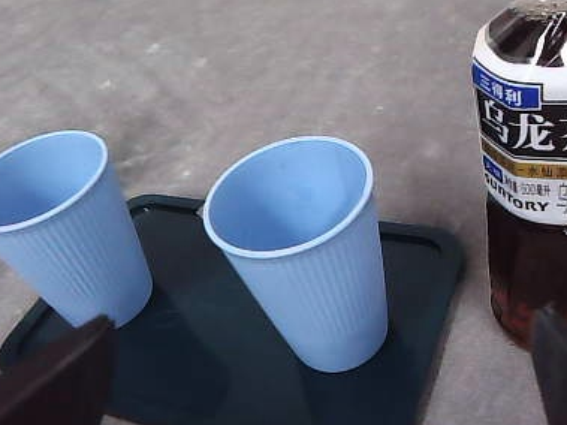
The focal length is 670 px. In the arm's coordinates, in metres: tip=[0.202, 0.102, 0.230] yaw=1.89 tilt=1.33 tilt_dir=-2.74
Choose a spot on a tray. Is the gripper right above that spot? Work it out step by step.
Tray: at (416, 265)
Where the gripper would land: below the picture
Error right in the picture ≈ 0.002 m
Error up in the picture ≈ 0.209 m
Picture right, in the arm's axes = (cos(yaw), sin(yaw)) = (cos(1.89), sin(1.89)) = (-0.314, 0.949)
Picture up, in the arm's axes = (-sin(yaw), cos(yaw)) = (-0.949, -0.314)
Move = error right × picture right + error up × picture up = 0.002 × (-0.314, 0.949) + 0.209 × (-0.949, -0.314) = (-0.199, -0.064) m
Goal = tip + move = (0.202, 0.102) + (-0.199, -0.064) = (0.003, 0.038) m
Length of the move = √((-0.199)² + (-0.064)²) = 0.209 m
Lined up (within 0.02 m)? 0.209 ≥ 0.02, so no
